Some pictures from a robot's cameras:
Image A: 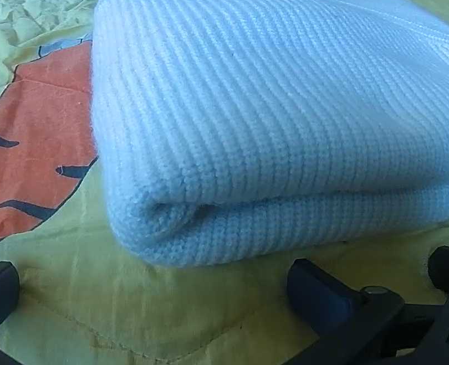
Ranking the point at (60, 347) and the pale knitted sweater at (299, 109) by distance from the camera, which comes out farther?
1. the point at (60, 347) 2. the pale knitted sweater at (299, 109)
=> 2
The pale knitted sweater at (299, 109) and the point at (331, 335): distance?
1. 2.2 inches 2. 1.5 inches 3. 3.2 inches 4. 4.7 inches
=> 3
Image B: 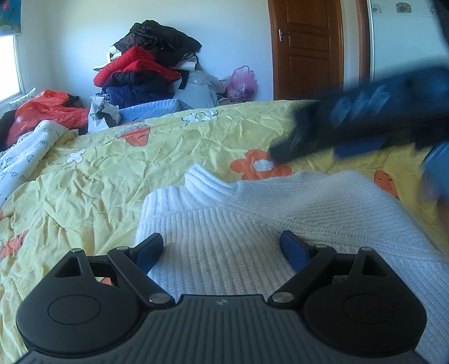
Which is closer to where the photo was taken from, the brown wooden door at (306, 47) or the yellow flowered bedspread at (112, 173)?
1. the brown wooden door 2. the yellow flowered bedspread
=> 2
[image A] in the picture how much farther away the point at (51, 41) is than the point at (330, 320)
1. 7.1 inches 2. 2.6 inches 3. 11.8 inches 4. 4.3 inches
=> 1
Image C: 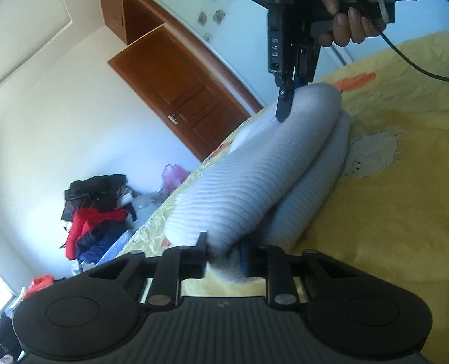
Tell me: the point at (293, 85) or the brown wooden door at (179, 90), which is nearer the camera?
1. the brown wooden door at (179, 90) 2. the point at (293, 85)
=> 2
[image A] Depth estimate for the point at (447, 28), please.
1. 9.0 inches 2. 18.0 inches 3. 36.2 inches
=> 1
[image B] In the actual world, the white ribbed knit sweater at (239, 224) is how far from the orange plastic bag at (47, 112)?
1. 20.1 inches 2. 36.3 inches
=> 2
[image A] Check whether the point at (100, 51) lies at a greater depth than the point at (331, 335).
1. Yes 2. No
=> 1
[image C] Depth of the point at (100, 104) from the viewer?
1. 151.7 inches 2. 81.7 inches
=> 2
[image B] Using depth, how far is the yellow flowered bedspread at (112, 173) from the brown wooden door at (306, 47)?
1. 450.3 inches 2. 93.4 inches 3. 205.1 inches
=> 2
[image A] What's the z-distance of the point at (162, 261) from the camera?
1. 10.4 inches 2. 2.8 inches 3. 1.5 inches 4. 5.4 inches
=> 4
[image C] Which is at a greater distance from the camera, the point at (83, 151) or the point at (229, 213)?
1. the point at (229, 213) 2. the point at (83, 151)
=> 2
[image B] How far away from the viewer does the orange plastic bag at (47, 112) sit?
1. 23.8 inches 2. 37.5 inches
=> 1
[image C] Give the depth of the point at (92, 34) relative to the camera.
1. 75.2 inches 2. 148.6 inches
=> 1
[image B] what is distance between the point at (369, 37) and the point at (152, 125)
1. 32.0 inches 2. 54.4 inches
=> 2
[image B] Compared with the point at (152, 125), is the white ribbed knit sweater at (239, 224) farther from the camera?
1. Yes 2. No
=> 2
